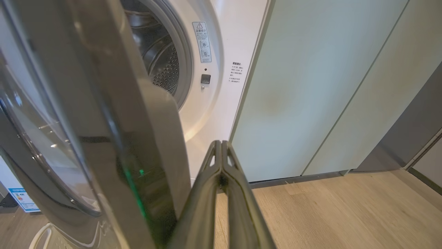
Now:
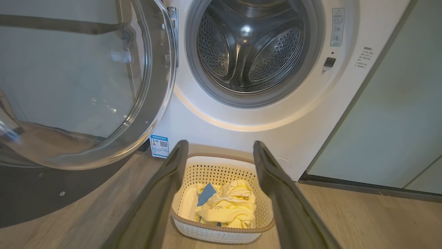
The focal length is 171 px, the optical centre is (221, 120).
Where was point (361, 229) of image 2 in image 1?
[272, 224]
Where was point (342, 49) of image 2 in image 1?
[214, 65]
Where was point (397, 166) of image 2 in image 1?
[291, 160]
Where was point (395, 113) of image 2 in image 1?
[277, 118]
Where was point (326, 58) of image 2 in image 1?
[201, 75]
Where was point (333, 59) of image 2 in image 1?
[208, 76]
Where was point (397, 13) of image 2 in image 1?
[256, 26]
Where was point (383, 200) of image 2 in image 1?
[289, 188]
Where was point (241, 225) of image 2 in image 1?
out of view
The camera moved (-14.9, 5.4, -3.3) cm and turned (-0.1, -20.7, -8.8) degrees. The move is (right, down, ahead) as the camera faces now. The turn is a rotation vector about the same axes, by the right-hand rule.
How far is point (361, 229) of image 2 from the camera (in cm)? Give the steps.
Match in image 1: (272, 224)
Lens distortion: too large to triangulate
Depth by eye ≈ 57.4 cm
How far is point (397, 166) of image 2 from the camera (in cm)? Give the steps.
Match in image 1: (291, 160)
Lens distortion: too large to triangulate
Depth by eye ≈ 57.3 cm
